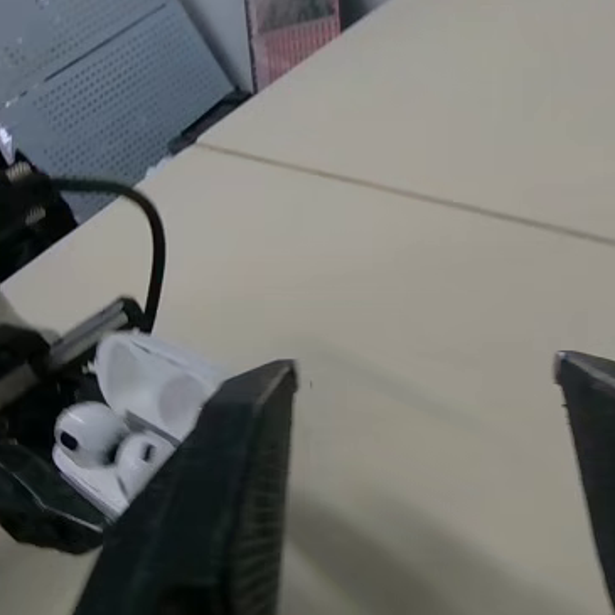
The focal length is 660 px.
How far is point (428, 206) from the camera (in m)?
0.437
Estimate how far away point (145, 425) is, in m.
0.161
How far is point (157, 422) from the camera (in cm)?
15.7
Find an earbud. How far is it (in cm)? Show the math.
Location: (90, 432)
Endpoints: (68, 456), (112, 412)
Size in the image = sqrt((112 - 68)^2 + (456 - 412)^2) = 62 px
Physical size: about 1.5 cm
Depth = focal length * physical size / size in the image = 660 * 1.5 / 62 = 16.0 cm
